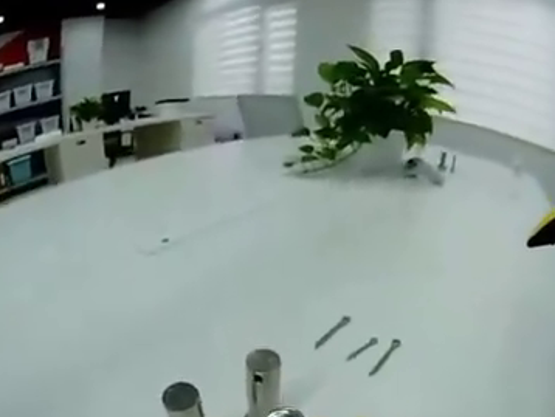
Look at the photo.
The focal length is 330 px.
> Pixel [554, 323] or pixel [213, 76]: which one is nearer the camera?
pixel [554, 323]
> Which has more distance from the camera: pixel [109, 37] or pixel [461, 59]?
pixel [109, 37]
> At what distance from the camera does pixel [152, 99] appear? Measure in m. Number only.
4.56
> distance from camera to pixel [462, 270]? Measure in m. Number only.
0.39
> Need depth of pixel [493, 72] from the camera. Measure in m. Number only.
1.86
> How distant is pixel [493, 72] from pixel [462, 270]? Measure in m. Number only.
2.25
